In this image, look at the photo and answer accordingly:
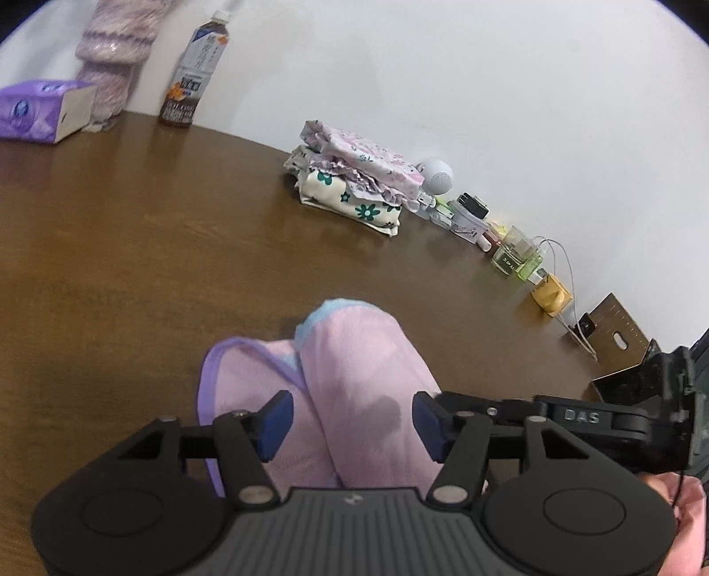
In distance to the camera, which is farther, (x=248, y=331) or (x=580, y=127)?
(x=580, y=127)

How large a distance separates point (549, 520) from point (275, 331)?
0.695 ft

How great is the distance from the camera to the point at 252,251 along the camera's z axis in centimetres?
28.7

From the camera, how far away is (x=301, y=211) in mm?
404

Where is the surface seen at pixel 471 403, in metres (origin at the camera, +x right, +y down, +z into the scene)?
(0.076, 0.054, 0.205)

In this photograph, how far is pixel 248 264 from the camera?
0.273m

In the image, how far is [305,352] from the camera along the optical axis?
0.205 meters

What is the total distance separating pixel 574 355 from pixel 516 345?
337 mm

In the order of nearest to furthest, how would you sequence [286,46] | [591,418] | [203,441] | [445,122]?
[203,441]
[591,418]
[286,46]
[445,122]

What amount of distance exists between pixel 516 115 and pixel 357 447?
84.3 cm

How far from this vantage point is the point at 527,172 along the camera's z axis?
76.8cm

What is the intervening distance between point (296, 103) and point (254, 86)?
88 mm

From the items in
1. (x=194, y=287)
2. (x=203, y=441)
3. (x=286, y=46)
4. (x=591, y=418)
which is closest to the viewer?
(x=203, y=441)

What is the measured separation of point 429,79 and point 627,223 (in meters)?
1.199

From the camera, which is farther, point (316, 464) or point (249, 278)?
point (249, 278)

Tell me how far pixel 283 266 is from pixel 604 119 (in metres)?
1.094

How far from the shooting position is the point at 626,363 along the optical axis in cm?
104.0

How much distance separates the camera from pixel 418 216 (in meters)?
0.697

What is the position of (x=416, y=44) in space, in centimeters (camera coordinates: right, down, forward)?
(12.1, -54.5, 47.3)

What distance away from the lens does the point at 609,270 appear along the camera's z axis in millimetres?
1266

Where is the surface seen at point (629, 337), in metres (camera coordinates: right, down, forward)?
(1.174, 0.069, 1.061)

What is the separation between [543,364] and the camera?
1.593ft
